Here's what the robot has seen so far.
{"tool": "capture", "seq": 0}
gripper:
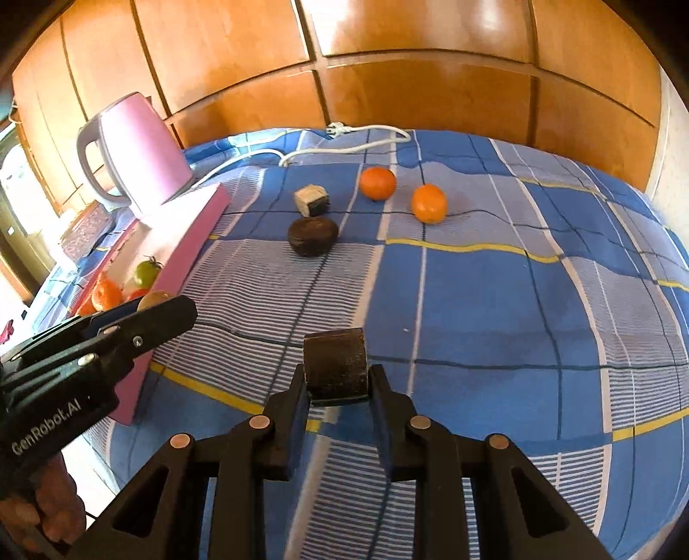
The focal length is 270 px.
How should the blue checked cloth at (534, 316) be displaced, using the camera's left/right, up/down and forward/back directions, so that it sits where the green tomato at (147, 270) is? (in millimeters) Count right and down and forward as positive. [-321, -39, 63]
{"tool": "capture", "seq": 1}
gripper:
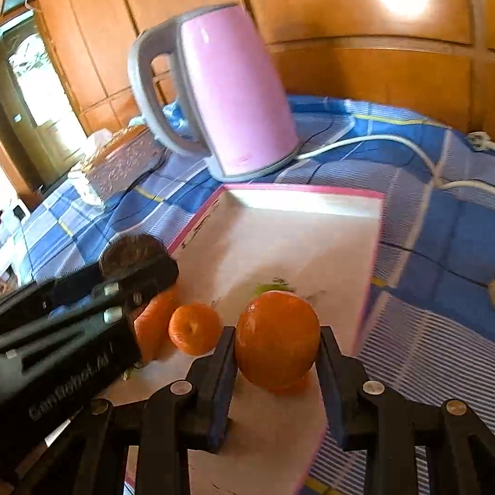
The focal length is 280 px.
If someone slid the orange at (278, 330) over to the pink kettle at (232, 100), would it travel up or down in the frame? up
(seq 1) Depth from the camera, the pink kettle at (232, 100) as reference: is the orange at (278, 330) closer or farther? closer
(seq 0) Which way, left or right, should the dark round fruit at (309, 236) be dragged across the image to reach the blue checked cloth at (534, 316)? right
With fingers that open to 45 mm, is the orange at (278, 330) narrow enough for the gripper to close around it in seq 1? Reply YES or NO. YES
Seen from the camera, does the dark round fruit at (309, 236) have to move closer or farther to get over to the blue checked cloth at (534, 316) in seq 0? closer
